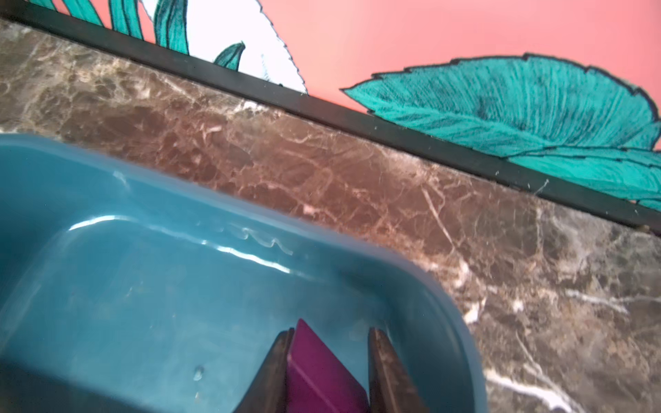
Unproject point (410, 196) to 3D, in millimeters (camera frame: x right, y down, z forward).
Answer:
(64, -11, 178)

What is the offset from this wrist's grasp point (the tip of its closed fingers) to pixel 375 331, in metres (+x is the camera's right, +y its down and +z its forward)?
(0.018, -0.007, -0.004)

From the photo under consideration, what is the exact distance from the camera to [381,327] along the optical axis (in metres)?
0.146

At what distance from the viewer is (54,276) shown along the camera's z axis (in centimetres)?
13.7

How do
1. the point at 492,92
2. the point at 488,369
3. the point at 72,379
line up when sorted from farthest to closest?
the point at 492,92 → the point at 488,369 → the point at 72,379

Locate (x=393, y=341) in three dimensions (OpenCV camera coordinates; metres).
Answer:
(0.041, 0.074, 0.142)

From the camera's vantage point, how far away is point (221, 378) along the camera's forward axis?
13.4 cm

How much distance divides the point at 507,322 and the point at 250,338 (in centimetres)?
17.3

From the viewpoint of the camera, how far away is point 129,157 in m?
0.167

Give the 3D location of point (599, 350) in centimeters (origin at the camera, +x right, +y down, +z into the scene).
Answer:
(19.1, 9.0, 16.1)

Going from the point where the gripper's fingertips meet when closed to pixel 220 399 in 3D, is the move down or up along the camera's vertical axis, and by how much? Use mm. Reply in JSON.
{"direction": "down", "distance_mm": 48}

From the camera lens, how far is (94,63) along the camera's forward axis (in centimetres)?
18.3

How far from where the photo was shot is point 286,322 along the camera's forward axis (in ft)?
0.473

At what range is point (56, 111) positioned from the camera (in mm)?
172

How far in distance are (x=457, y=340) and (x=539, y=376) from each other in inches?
4.73

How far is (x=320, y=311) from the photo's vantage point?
0.148 meters

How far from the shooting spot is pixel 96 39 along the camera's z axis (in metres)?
0.209

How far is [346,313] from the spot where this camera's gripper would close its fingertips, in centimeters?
5.5

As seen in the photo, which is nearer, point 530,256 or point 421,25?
point 421,25

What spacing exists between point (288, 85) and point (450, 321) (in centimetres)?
21.7

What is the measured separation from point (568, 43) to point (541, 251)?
12.9cm

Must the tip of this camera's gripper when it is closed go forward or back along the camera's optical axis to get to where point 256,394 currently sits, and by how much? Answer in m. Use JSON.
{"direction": "back", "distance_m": 0.033}

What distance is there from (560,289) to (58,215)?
331 mm

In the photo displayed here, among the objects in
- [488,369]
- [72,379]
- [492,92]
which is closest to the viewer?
[72,379]

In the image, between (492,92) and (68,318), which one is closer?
(68,318)

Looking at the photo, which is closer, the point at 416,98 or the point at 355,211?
the point at 355,211

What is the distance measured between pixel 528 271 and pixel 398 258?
142 millimetres
